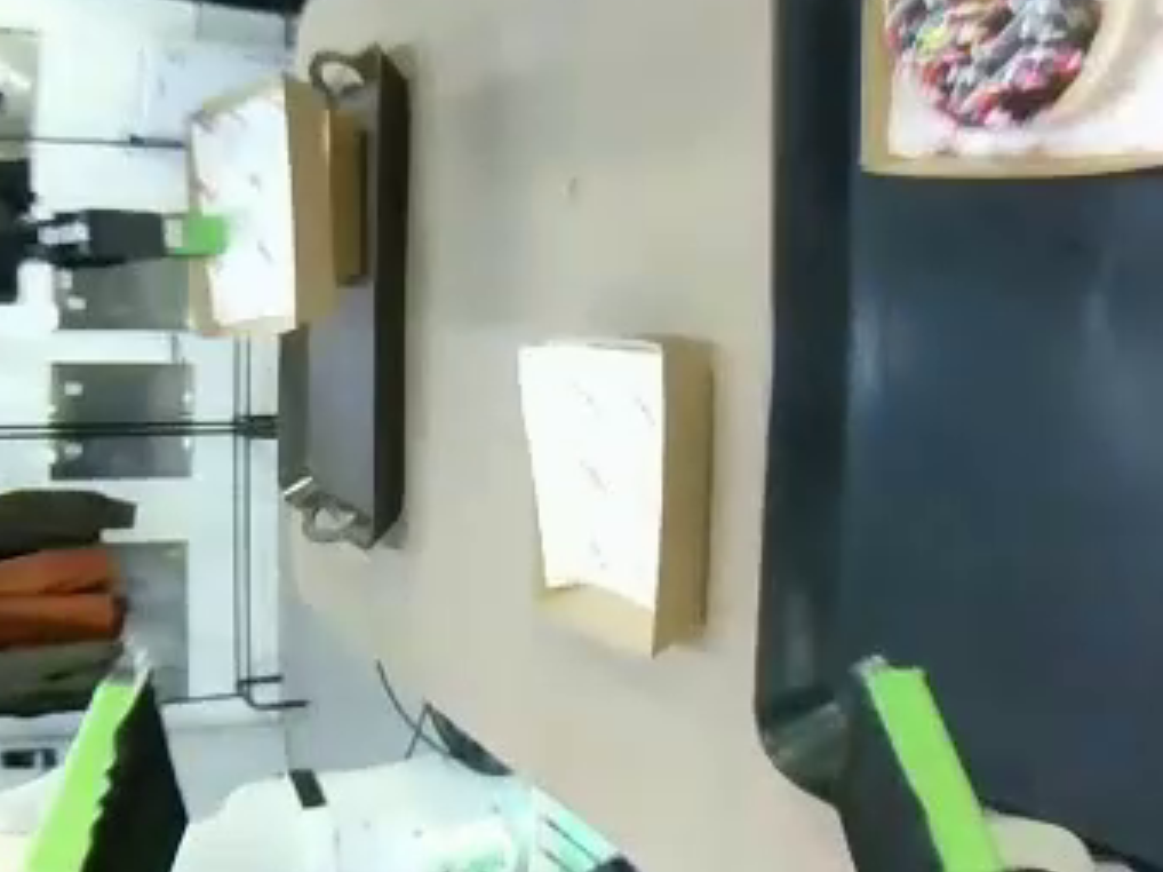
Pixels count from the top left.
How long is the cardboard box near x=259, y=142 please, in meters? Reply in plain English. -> Maybe 0.146m.
